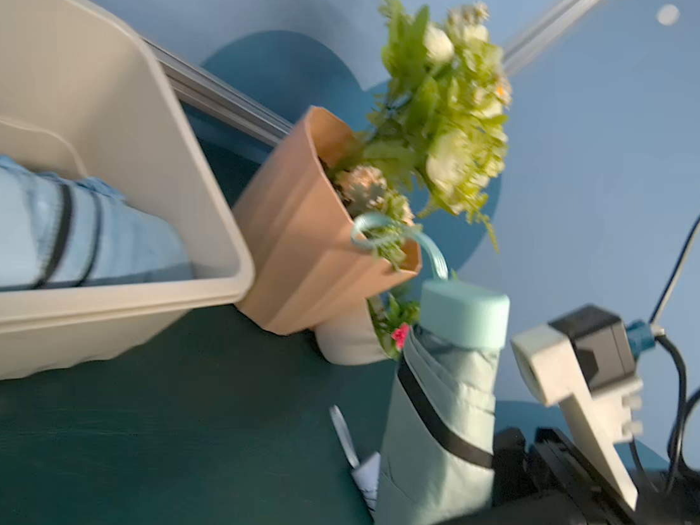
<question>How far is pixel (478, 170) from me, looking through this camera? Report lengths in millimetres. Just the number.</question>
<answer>430</answer>
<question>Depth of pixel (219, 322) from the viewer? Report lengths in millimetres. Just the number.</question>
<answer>440</answer>
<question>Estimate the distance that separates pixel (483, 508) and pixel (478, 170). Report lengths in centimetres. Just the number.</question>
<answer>30.2</answer>
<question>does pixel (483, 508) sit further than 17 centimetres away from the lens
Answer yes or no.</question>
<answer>yes</answer>
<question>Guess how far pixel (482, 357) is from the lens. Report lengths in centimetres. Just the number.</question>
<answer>20.6</answer>
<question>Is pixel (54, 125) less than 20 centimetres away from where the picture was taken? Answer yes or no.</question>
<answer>no</answer>
